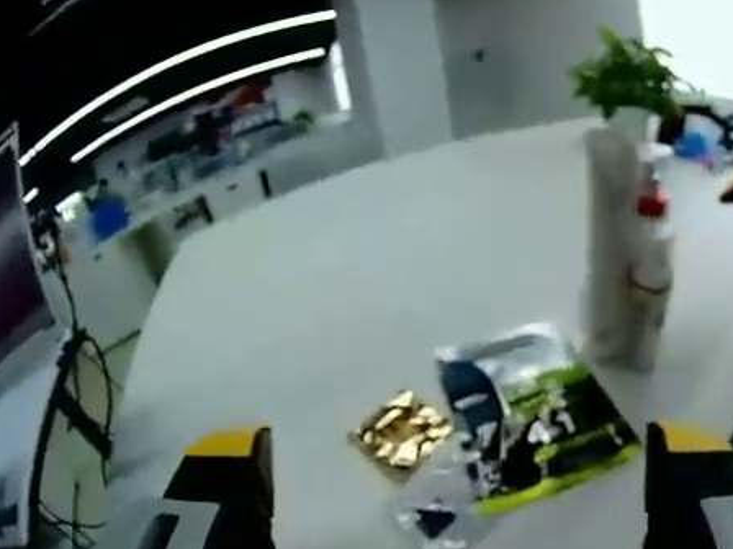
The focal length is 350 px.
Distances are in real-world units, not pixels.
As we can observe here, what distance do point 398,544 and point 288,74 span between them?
4810 millimetres

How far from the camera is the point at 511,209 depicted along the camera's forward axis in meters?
0.535

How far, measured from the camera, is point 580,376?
222mm

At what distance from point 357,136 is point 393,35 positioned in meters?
0.924

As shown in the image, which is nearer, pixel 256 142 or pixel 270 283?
pixel 270 283

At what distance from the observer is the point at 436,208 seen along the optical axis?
0.624m

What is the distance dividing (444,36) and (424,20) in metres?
0.690

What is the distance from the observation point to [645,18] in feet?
3.843

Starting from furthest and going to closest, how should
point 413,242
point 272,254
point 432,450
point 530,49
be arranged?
point 530,49 → point 272,254 → point 413,242 → point 432,450

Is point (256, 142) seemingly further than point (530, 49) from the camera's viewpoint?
Yes

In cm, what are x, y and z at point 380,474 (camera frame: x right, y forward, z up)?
(0.3, 21.4, -13.9)

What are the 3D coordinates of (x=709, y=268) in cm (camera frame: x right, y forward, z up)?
(39.5, 25.9, 1.0)

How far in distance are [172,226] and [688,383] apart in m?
3.672

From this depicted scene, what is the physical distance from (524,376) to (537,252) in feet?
0.703

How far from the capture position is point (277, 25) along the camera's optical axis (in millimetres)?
3419

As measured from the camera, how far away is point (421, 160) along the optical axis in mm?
1021

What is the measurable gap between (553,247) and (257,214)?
31.60 inches

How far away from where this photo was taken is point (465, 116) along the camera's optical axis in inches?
122.90

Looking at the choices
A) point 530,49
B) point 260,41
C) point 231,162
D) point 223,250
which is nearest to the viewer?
point 223,250

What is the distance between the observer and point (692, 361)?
0.184 meters

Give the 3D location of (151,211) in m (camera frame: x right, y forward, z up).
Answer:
(-1.677, 2.261, 0.468)

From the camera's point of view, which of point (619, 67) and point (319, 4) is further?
point (319, 4)

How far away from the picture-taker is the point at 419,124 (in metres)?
2.677
